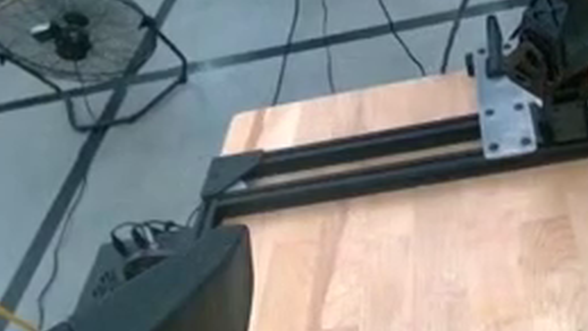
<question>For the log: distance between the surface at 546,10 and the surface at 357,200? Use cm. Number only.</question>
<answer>26.7</answer>
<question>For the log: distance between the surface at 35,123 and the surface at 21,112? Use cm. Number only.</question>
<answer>15.4</answer>
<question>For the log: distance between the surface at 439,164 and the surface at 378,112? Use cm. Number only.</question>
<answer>13.9</answer>
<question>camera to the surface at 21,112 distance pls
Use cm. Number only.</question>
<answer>315.1</answer>
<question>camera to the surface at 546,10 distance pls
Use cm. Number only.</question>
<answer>58.5</answer>
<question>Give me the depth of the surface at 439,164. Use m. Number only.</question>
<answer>0.714</answer>
